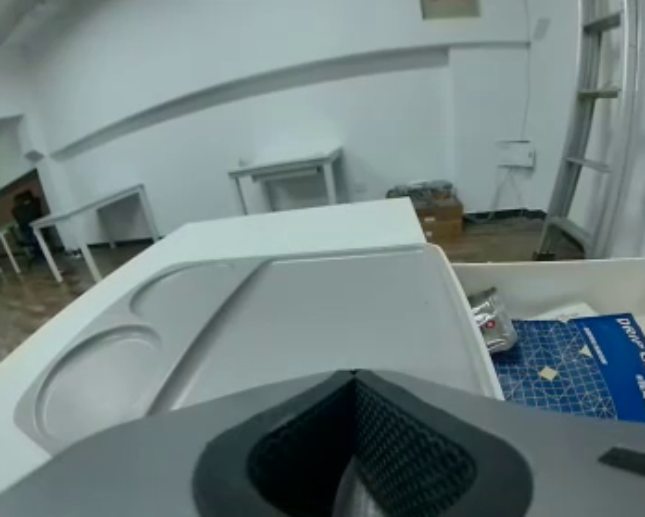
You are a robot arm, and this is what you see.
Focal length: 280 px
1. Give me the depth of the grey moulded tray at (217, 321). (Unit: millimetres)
173 mm
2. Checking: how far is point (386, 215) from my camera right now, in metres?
0.524 m
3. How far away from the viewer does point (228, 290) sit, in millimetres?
202 mm
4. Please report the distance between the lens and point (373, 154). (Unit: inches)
87.6 in
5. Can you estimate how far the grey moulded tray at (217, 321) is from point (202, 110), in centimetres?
274.3 cm
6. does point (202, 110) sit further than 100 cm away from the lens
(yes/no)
yes
